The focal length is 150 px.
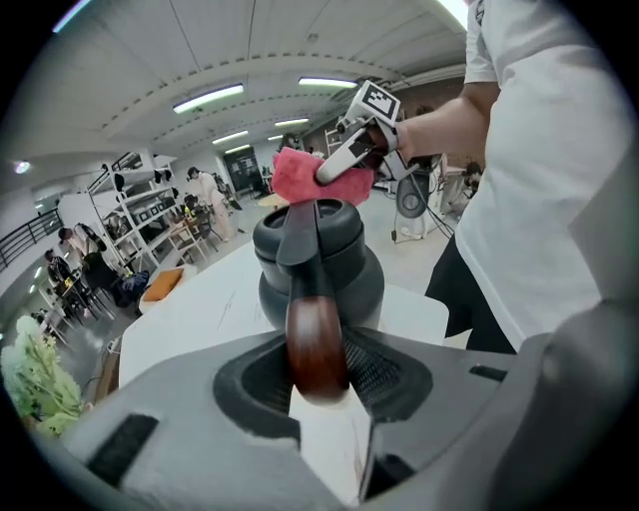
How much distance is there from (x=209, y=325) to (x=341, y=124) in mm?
507

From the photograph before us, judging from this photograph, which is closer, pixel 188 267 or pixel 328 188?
pixel 328 188

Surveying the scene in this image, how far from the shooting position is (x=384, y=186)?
141.98 inches

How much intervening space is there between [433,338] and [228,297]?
1.547ft

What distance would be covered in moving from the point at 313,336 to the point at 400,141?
28.9 cm

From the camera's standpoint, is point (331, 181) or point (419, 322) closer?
point (331, 181)

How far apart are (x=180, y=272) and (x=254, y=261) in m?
1.924

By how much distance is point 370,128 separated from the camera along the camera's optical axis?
0.582 ft

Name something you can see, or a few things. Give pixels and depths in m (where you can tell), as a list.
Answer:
- dark kettle (327, 269)
- cloth (301, 176): 0.183 m
- table (190, 319): 0.310 m

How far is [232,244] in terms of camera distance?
2541 mm

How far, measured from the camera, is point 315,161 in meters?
0.188

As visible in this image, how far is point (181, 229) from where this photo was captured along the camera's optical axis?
192.1 cm

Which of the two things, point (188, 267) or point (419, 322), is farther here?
point (188, 267)

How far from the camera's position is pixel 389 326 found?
0.779ft

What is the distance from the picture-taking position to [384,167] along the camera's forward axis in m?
0.213

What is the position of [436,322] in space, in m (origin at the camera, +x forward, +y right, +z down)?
(0.218, 0.213, 0.125)

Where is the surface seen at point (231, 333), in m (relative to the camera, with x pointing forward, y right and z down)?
(0.273, -0.188, 0.171)

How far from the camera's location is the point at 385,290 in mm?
303
